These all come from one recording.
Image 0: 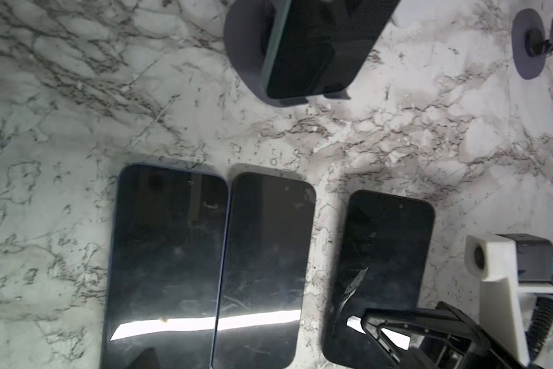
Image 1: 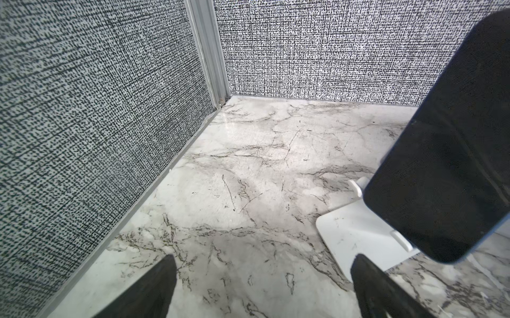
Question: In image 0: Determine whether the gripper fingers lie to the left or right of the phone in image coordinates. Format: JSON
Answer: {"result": "left"}

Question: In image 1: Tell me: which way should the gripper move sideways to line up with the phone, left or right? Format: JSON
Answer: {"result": "right"}

